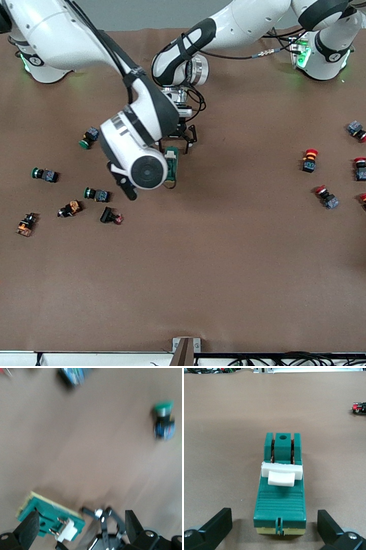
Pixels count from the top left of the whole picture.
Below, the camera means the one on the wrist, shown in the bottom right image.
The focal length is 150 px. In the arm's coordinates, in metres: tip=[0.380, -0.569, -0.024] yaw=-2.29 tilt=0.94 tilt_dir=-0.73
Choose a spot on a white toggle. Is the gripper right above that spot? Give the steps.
White toggle: pixel (281, 474)
Going straight down, the gripper lands at: (274, 515)
Offset right in the image ≈ 0.008 m
Offset up in the image ≈ 0.010 m
Image right, in the arm's axes = (cos(yaw), sin(yaw)) = (cos(-2.29), sin(-2.29)) = (-0.659, -0.752)
Image up, in the arm's axes = (-sin(yaw), cos(yaw)) = (0.752, -0.659)
Move = offset right × image right + offset up × image up = 0.008 × (-0.659, -0.752) + 0.010 × (0.752, -0.659) = (0.002, -0.013) m
New position = tip + move = (0.380, -0.569) + (0.002, -0.013) = (0.382, -0.582) m
Length of the move = √(0.002² + (-0.013)²) = 0.013 m
Lined up (within 0.02 m)? 0.013 < 0.02, so yes
